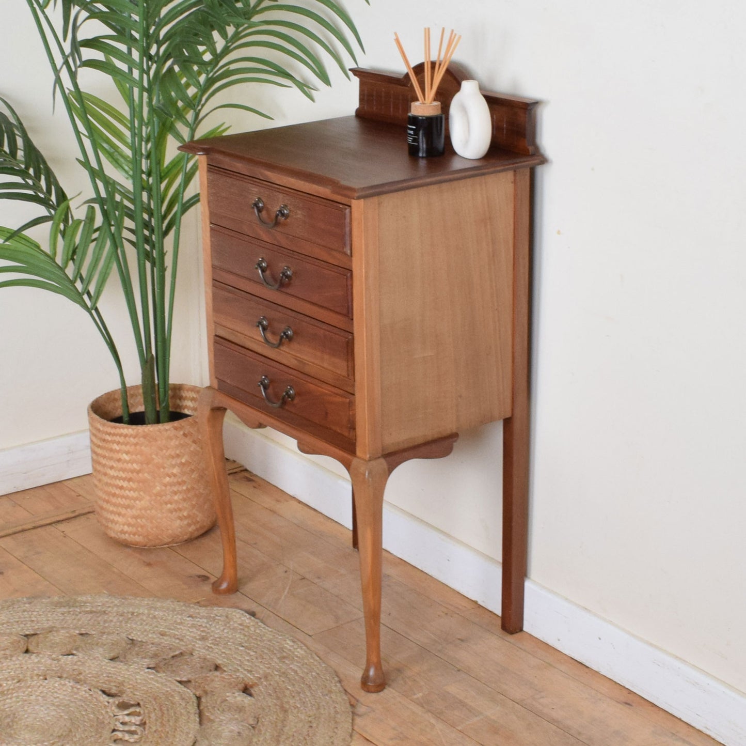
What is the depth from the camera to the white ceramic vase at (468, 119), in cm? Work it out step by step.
Edge pixels: (470, 80), (470, 159)
Real size across the line of sight: about 13.1 cm
Size in pixels = 159 - 80 = 79 px
Focal length: about 1920 px
Depth = focal length * real size / size in pixels = 1920 * 13.1 / 79 = 318.4 cm
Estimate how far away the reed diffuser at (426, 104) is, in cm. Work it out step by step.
Edge pixels: (425, 28), (442, 154)
Real size across the line of sight: about 21.3 cm
Size in pixels = sqrt((442 - 425)^2 + (154 - 28)^2) = 127 px
Depth = focal length * real size / size in pixels = 1920 * 21.3 / 127 = 322.0 cm
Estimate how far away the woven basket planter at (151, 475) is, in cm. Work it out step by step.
Edge pixels: (172, 383), (171, 545)
Real size across the line of sight: about 31.7 cm
Size in pixels = sqrt((172 - 171)^2 + (545 - 383)^2) = 162 px
Depth = focal length * real size / size in pixels = 1920 * 31.7 / 162 = 375.7 cm
